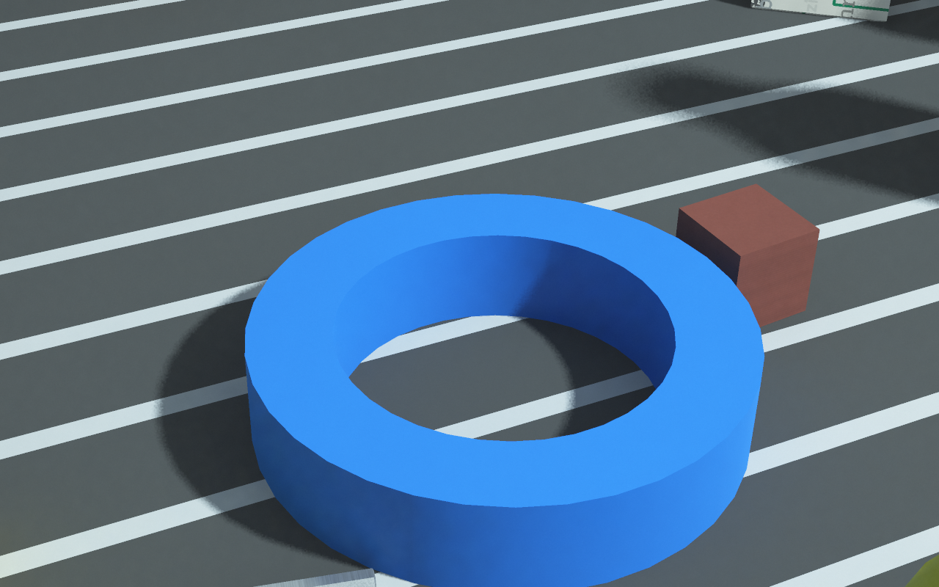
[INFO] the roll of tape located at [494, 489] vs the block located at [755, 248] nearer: The roll of tape
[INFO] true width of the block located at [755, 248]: 3.4 cm
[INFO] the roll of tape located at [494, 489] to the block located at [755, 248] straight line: 10.6 cm
